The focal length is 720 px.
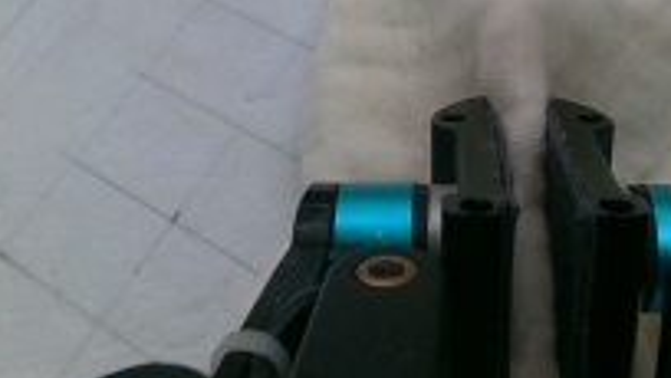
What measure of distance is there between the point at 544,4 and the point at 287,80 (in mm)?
55

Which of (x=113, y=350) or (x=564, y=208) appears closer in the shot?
(x=564, y=208)

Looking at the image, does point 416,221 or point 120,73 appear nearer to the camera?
point 416,221

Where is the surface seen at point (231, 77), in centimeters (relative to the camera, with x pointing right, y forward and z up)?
(-1.9, 13.7, 2.1)

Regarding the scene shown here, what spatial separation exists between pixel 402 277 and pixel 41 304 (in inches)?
3.24

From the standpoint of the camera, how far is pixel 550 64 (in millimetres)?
93

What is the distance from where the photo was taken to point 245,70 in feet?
0.449

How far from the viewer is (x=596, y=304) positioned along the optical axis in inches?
2.85

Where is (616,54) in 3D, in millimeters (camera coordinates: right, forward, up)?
(39, 94, 19)

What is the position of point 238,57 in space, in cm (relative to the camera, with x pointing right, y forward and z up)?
(-1.8, 13.9, 2.5)

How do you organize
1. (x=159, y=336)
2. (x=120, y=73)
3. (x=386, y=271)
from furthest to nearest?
1. (x=120, y=73)
2. (x=159, y=336)
3. (x=386, y=271)

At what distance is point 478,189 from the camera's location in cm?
7.5

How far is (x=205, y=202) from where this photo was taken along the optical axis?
12.9 centimetres

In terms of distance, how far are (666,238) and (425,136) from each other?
0.125 ft

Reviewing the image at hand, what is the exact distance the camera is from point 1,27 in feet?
0.505

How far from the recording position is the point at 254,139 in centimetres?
13.1

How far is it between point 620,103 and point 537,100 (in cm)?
1.3

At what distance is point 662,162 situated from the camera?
9.4cm

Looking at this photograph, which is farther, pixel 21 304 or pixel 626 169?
pixel 21 304

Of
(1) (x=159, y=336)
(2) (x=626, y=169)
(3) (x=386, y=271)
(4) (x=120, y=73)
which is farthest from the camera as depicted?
(4) (x=120, y=73)

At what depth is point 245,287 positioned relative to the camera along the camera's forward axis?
0.121 metres

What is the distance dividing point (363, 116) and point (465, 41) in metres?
0.018

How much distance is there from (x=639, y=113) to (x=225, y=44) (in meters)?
0.080
